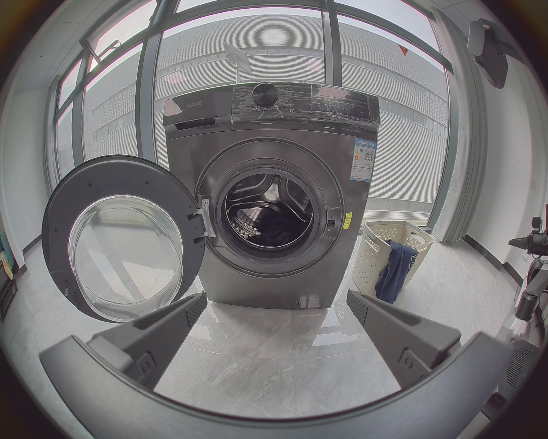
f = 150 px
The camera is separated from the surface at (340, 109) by 11.1 in.
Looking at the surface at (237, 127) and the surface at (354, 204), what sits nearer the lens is the surface at (237, 127).
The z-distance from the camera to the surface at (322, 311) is 24.3 in.
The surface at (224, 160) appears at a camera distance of 14.2 in.
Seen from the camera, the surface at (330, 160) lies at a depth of 13.6 in.
